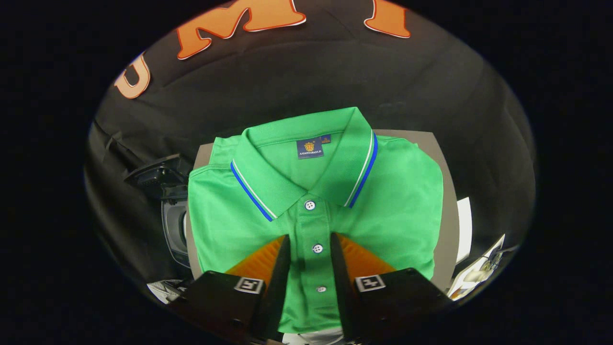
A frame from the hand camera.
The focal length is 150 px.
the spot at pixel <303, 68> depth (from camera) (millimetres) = 383
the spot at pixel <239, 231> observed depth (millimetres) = 137
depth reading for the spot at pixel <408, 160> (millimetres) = 151
